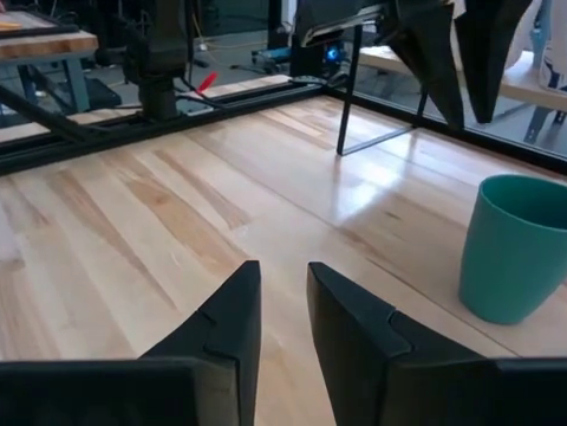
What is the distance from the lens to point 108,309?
306 millimetres

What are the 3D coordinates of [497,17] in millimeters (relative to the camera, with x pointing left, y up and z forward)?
(-121, 110, 223)

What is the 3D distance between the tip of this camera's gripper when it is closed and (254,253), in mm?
270

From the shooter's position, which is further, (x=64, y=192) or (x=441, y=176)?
(x=441, y=176)

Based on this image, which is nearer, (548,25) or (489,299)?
(489,299)

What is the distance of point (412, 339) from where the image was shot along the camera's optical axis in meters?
0.067

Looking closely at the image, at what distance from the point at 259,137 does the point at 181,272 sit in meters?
0.325

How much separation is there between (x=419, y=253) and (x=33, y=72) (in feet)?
8.506

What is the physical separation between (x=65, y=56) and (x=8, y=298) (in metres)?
1.346

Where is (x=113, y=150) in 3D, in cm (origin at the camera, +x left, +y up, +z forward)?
(25.2, 9.2, 55.4)

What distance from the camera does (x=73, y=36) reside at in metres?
1.386

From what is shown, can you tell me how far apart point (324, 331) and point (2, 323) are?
0.308 metres

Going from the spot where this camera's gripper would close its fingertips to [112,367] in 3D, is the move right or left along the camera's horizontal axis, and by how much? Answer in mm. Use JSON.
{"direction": "left", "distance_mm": 18}

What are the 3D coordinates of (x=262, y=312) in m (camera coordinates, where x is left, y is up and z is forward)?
(0.017, -0.081, 0.315)

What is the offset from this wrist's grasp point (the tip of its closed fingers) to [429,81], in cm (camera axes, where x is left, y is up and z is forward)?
(-8.7, 10.0, 13.5)

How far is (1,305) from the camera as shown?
0.302m

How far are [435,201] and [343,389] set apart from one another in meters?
0.436

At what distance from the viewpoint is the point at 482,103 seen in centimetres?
24.8

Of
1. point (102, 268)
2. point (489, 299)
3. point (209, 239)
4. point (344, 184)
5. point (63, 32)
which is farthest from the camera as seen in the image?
point (63, 32)

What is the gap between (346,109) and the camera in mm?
538

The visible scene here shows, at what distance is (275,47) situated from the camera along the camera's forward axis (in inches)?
170.99

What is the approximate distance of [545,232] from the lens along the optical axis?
0.257 m

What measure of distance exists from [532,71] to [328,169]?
0.819 ft

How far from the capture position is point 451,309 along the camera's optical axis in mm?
332

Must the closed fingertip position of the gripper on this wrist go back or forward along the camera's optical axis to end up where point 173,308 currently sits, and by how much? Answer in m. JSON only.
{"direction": "forward", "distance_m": 0.202}

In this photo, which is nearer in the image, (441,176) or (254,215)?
(254,215)

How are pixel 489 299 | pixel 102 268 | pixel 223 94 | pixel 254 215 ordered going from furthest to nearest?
pixel 223 94, pixel 254 215, pixel 102 268, pixel 489 299
